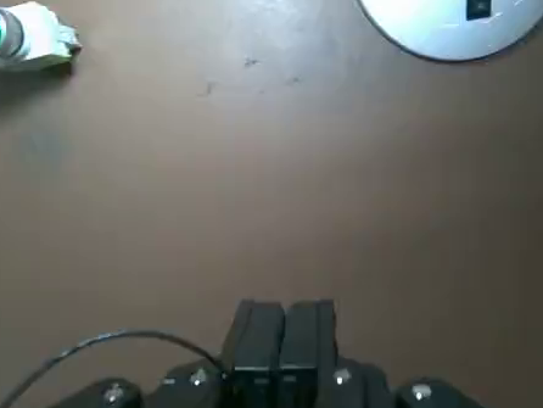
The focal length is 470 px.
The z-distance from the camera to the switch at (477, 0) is 279 mm.
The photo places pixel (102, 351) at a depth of 371 mm.
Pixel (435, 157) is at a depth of 316 mm.
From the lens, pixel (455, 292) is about 335 mm away.
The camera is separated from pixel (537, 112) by 302 mm.
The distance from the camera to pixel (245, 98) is 320 mm.
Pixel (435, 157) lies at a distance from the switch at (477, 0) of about 105 mm.
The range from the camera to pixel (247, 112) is 322 mm.
